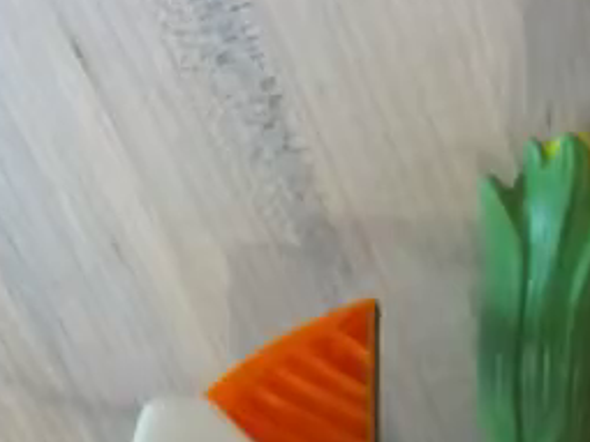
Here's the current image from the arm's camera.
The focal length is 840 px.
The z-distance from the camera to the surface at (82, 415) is 0.24 m.
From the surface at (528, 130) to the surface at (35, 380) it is 0.15 m.
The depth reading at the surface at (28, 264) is 0.23 m.
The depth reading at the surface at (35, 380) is 0.24 m.
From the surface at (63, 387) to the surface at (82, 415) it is 0.01 m.
